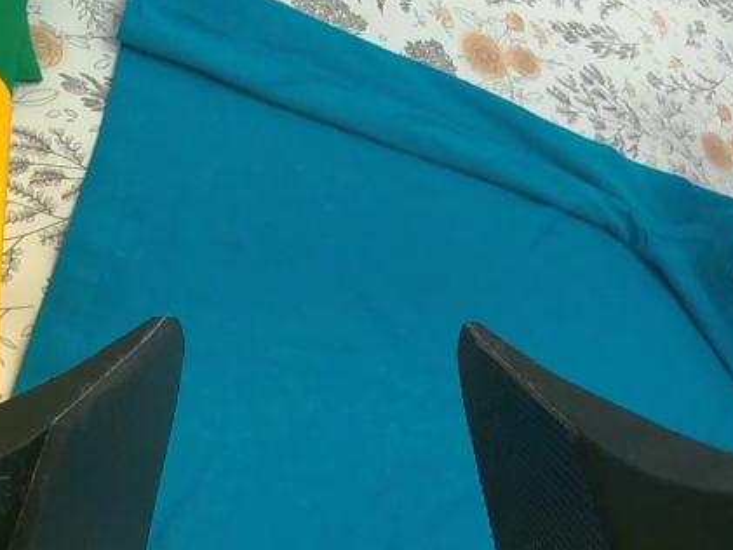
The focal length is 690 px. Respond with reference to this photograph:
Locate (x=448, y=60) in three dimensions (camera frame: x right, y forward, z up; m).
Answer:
(0.059, 0.494, 0.156)

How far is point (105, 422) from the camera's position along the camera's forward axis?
99mm

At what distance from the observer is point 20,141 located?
32.2 centimetres

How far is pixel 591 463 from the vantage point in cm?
7.8

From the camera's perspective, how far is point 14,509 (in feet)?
0.233

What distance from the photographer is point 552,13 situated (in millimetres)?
577

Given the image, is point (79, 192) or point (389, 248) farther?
point (389, 248)

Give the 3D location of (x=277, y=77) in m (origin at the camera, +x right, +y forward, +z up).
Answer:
(-0.053, 0.400, 0.118)

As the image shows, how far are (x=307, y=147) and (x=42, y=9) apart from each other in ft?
0.534

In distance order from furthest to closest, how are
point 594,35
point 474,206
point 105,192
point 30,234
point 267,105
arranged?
point 594,35
point 474,206
point 267,105
point 105,192
point 30,234

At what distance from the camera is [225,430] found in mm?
328

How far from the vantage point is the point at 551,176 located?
1.607 feet

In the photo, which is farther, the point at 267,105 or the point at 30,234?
the point at 267,105

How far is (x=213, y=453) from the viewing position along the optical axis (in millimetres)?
322

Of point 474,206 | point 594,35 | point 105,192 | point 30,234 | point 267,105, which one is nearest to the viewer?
point 30,234

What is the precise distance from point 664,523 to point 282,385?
11.82 inches

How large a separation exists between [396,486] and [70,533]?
0.295 m

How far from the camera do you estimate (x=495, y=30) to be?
53.1 centimetres

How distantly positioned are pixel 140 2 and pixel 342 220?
6.52 inches

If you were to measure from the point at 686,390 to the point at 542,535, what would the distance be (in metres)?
0.460

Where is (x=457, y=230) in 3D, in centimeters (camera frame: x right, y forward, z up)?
(5.7, 44.1, 2.9)

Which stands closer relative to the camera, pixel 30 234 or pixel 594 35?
pixel 30 234

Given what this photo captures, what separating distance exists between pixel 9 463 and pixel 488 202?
1.361ft
